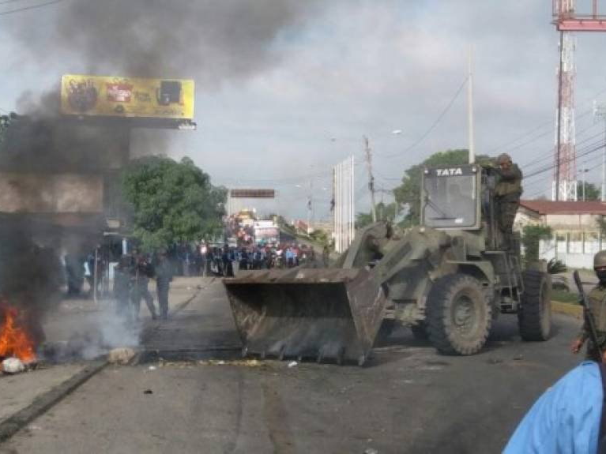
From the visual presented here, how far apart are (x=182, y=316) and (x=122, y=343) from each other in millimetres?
6280

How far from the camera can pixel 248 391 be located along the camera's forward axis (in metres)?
9.07

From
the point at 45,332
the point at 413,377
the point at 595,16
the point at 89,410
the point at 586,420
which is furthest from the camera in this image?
the point at 595,16

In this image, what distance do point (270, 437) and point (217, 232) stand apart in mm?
36301

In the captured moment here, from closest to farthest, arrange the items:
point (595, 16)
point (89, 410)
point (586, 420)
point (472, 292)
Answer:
point (586, 420), point (89, 410), point (472, 292), point (595, 16)

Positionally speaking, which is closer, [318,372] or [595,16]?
[318,372]

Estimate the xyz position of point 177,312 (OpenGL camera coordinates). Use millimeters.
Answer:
(-3293, -2237, -20538)

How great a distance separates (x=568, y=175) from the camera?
6078cm

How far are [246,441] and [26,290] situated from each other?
6.62m

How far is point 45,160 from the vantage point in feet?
42.5

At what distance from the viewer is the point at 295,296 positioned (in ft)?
37.5

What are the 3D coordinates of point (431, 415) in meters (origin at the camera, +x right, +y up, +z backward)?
(1.29, -1.89, -7.85)

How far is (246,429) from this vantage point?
282 inches

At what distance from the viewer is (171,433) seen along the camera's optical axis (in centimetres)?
692

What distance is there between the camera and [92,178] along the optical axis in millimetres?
13535

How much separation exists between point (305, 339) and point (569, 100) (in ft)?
155

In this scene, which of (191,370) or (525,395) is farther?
(191,370)

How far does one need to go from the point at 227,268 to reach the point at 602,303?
103 feet

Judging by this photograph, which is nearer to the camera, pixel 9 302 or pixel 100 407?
pixel 100 407

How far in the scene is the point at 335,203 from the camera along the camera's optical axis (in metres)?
51.5

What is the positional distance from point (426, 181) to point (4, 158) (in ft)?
23.9

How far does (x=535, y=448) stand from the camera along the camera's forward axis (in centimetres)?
174

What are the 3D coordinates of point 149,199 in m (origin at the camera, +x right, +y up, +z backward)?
(-7.28, 1.31, -37.20)
